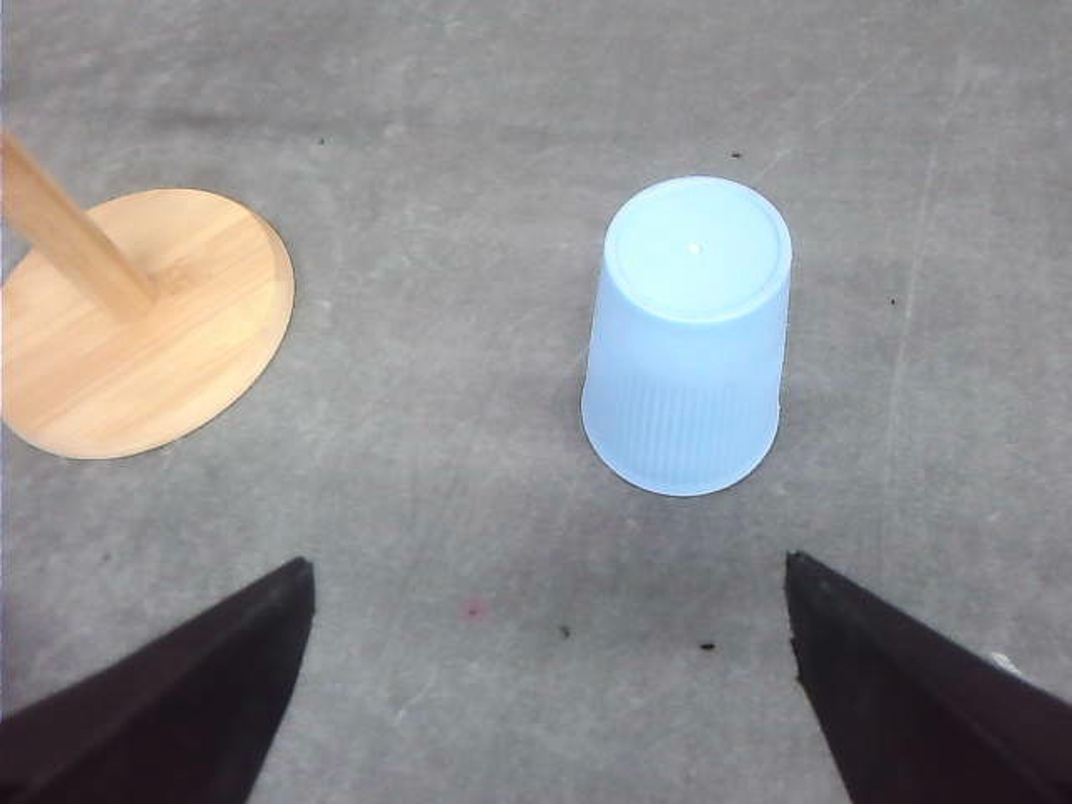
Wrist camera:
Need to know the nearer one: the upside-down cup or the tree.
The upside-down cup sits closer.
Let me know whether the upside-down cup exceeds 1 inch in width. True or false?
true
